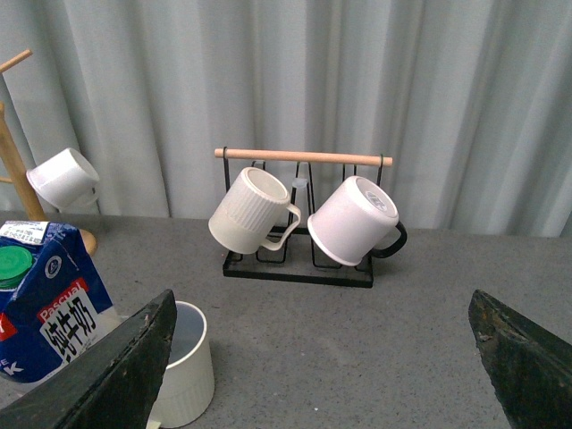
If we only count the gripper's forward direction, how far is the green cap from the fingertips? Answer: 0.093m
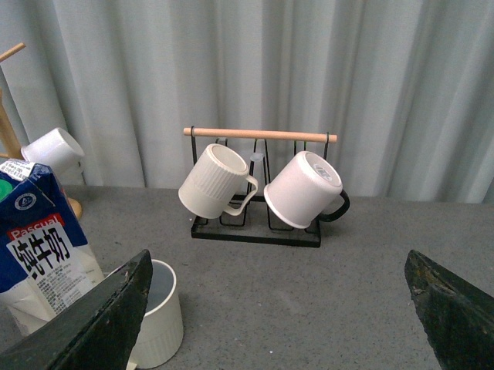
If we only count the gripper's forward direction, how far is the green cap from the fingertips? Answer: 0.100m
